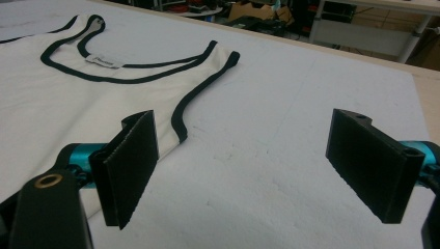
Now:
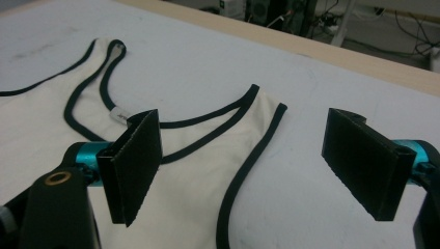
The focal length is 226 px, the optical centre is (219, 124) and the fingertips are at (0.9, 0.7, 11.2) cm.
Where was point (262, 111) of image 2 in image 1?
[219, 56]
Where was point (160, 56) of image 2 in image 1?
[135, 32]
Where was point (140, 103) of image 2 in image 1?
[114, 55]
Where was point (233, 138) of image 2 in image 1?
[193, 72]
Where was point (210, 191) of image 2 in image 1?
[169, 97]
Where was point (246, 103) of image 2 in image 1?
[204, 56]
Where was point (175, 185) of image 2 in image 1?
[139, 94]
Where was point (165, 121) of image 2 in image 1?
[135, 64]
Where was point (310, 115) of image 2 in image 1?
[260, 64]
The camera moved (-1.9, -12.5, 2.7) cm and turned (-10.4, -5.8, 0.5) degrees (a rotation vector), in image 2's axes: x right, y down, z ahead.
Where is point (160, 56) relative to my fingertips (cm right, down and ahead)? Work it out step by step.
Same point in image 1: (135, 32)
Lens distortion: small
Corrected for the turn = (135, 32) rotated by (10.4, 5.8, -0.5) degrees = (153, -15)
Shift in y = -15 − 56 = -71 px
Pixels from centre = -15 − 124 = -139 px
Depth = (focal length × move down − pixels from centre × move ahead) ÷ shift = (226 × (-12.5) − (-139) × 2.7) ÷ (-71) = (-2825 − (-375.3)) ÷ (-71) = -2449.7 ÷ (-71) = 34.5 cm
Right of the camera = (x − centre x) × depth ÷ focal length = (160 − 219) × 34.5 ÷ 226 = -9.0 cm
Down from the camera = (y − centre y) × depth ÷ focal length = (56 − 124) × 34.5 ÷ 226 = -10.4 cm
From the fingertips = (right, down, depth) − fingertips = (-9.0, -10.4, 34.5) − (0.9, 0.7, 11.2) = (-9.9, -11.1, 23.3) cm
Is that point where the fingertips would close? no
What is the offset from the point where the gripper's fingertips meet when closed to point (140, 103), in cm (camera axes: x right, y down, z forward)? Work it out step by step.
Same point in image 1: (114, 55)
Lens distortion: small
Corrected for the turn = (114, 55) rotated by (10.4, 5.8, -0.5) degrees = (133, 12)
Shift in y = 12 − 103 = -91 px
Pixels from centre = 12 − 124 = -112 px
Depth = (focal length × move down − pixels from centre × move ahead) ÷ shift = (226 × (-12.5) − (-112) × 2.7) ÷ (-91) = (-2825 − (-302.4)) ÷ (-91) = -2522.6 ÷ (-91) = 27.7 cm
Right of the camera = (x − centre x) × depth ÷ focal length = (140 − 219) × 27.7 ÷ 226 = -9.7 cm
Down from the camera = (y − centre y) × depth ÷ focal length = (103 − 124) × 27.7 ÷ 226 = -2.6 cm
From the fingertips = (right, down, depth) − fingertips = (-9.7, -2.6, 27.7) − (0.9, 0.7, 11.2) = (-10.6, -3.3, 16.5) cm
Is that point where the fingertips would close? no
